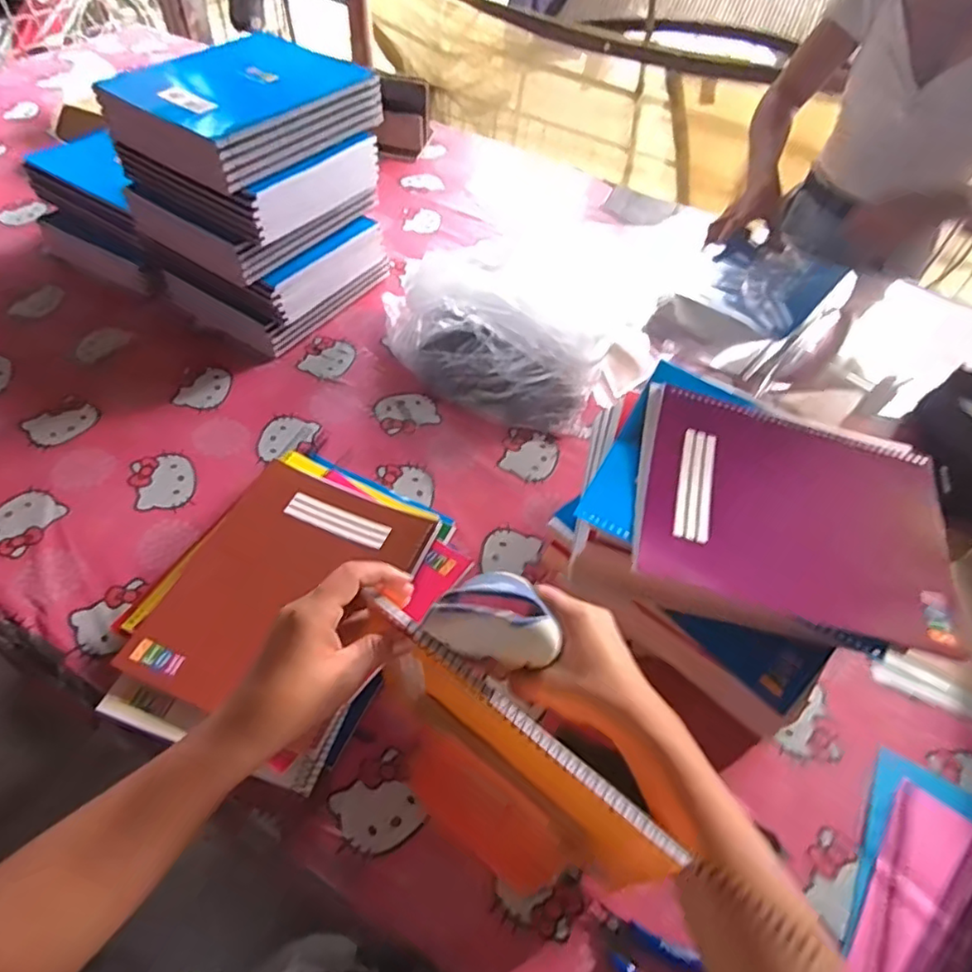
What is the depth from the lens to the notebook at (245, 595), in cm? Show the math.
Opposite edges: (374, 489), (175, 701)
Actual span parallel to the image plane ≈ 27.8 cm
Span in the image = √((374 − 175)² + (701 − 489)²) = 291 px
Focal length ≈ 610 px
Distance from the camera = focal length × actual span ÷ span in the image = 610 × 27.8 ÷ 291 = 58.3 cm
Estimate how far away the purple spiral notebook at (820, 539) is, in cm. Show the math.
Opposite edges: (637, 482), (949, 562)
Actual span parallel to the image plane ≈ 26.8 cm
Span in the image = √((949 − 637)² + (562 − 482)²) = 322 px
Distance from the camera = focal length × actual span ÷ span in the image = 610 × 26.8 ÷ 322 = 50.8 cm
